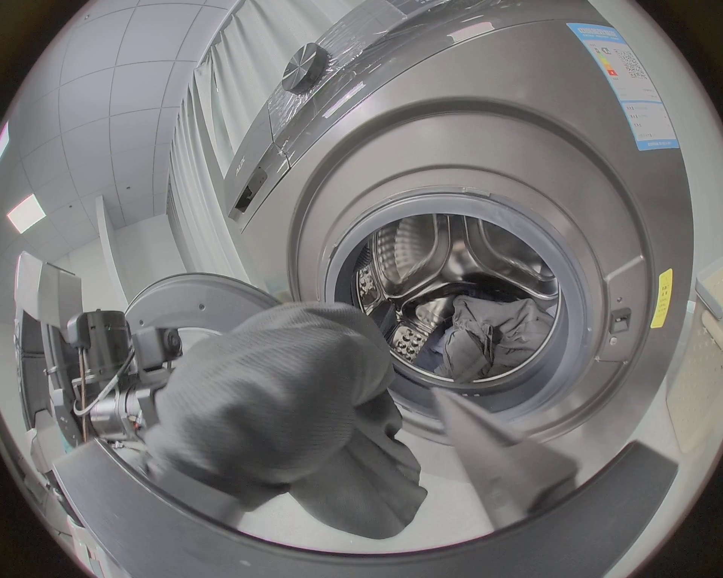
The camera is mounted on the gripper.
(1) Which object, the point at [477, 301] or the point at [415, 140], has more distance to the camera?
Solution: The farther one is the point at [477, 301].
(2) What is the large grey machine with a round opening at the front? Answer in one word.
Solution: Washer
(3) Estimate depth: the point at [475, 380].
Solution: It's 27.7 cm away.
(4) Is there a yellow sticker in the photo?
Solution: Yes, there is a yellow sticker on the right side of the machine's front.
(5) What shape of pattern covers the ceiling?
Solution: A grid of square panels
(6) distance from camera to the drum at [452, 256]?
Solution: The drum at [452, 256] sits about 41.4 cm away.
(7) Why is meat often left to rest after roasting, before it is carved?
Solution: So it keeps its juices
